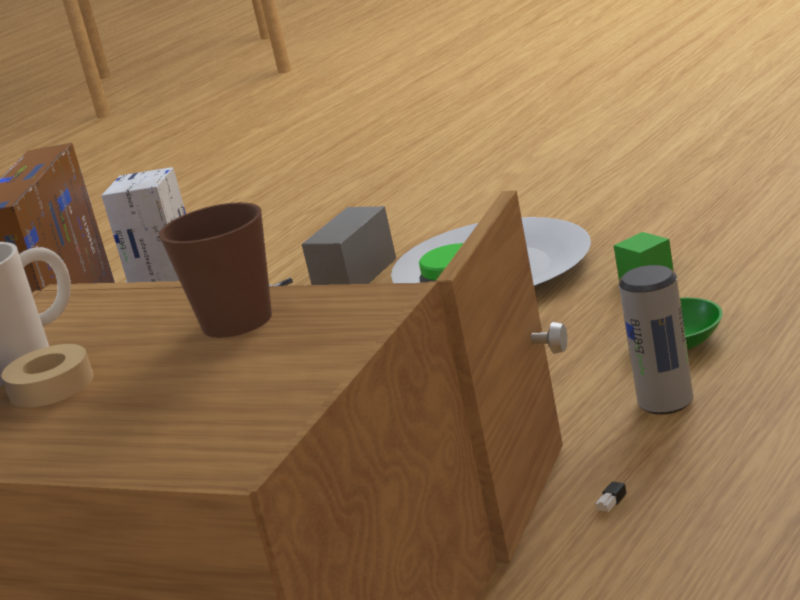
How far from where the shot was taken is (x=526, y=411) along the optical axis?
4.054ft

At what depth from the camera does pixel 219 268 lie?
1037 millimetres

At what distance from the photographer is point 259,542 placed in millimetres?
856

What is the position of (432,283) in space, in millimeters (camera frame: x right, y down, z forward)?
(24, -12, 1081)

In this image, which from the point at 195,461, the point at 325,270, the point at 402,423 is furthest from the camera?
the point at 325,270

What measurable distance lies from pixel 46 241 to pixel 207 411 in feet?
1.963

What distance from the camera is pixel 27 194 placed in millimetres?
1460

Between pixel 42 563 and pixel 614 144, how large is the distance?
1350mm

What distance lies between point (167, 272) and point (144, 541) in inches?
32.33

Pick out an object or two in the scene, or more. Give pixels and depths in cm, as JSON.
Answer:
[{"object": "mug", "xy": [20, 303], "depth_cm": 106.8}, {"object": "block", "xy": [350, 247], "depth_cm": 176.3}]

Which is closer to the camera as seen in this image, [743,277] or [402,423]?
[402,423]

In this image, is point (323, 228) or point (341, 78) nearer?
point (323, 228)

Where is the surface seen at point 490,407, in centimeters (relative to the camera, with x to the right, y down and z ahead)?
(7.2, 8.6, 114.9)

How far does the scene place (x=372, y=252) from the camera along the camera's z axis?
1810 mm

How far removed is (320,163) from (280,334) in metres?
1.295

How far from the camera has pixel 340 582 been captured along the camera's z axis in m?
0.936

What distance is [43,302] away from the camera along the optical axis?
3.996 feet

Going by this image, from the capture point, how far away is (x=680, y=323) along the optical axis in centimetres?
132.6
